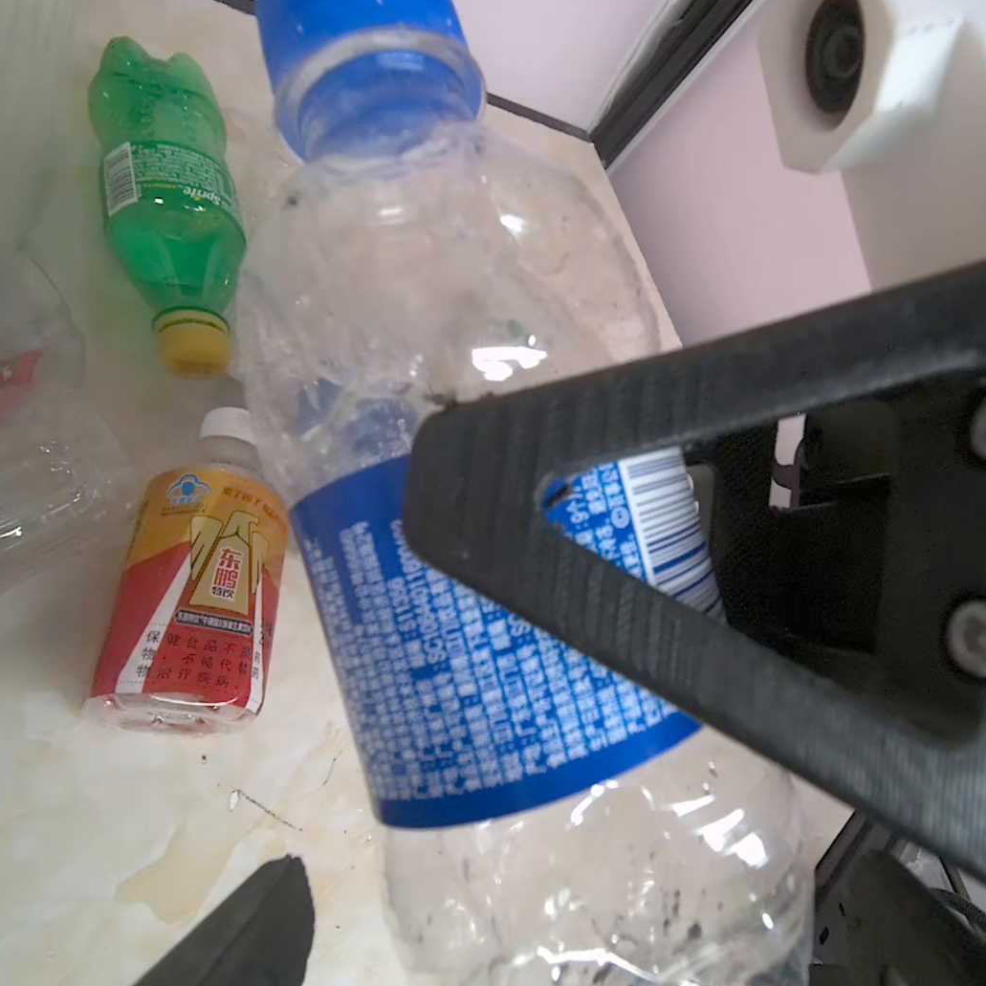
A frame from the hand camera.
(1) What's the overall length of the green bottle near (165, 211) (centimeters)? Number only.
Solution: 16.1
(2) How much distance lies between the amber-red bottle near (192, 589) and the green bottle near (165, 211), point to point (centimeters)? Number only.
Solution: 17.3
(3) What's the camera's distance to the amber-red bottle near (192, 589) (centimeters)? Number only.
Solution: 24.3
